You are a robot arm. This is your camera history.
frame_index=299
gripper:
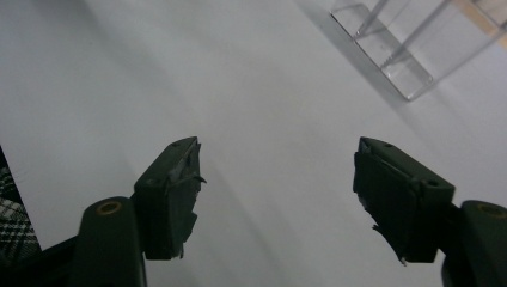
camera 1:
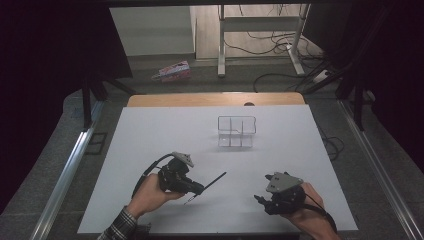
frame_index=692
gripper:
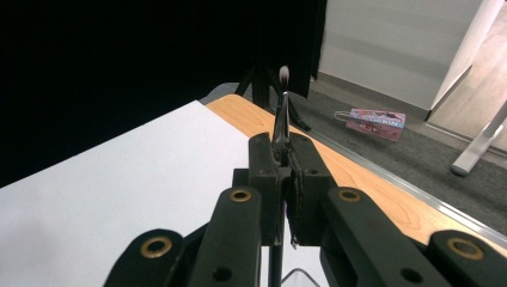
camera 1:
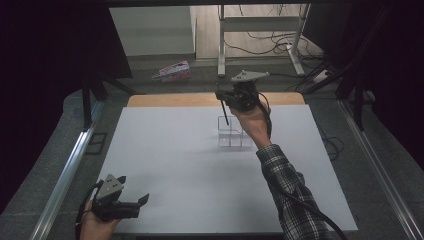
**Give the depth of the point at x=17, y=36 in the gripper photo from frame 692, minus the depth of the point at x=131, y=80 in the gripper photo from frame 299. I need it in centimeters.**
54.3 cm

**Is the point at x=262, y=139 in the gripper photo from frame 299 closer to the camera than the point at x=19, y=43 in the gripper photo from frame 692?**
yes

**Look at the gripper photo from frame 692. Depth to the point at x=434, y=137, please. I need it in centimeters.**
about 142.4 cm

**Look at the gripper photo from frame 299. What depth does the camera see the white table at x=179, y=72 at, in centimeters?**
about 20.3 cm

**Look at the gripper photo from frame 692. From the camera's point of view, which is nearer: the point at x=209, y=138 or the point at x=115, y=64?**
the point at x=209, y=138

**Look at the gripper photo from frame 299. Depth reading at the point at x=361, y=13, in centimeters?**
about 27.4 cm

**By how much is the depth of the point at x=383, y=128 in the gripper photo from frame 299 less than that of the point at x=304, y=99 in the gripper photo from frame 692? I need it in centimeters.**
152.0 cm

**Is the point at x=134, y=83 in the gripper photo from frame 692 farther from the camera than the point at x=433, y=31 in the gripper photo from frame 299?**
yes

